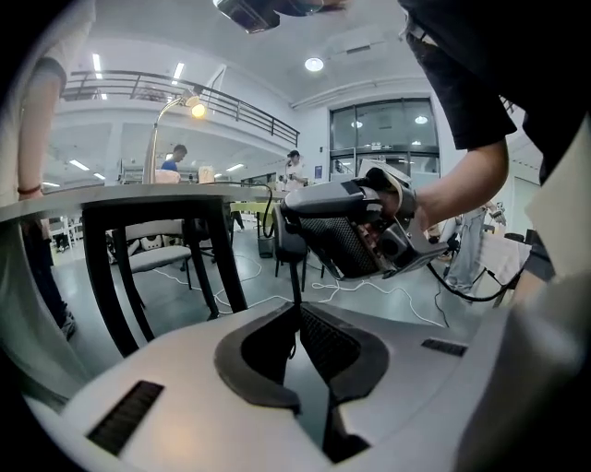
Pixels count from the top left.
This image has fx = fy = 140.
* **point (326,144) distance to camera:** 14 ft
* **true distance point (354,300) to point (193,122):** 13 ft
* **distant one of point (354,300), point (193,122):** point (193,122)
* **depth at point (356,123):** 12 ft
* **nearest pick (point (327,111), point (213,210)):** point (213,210)
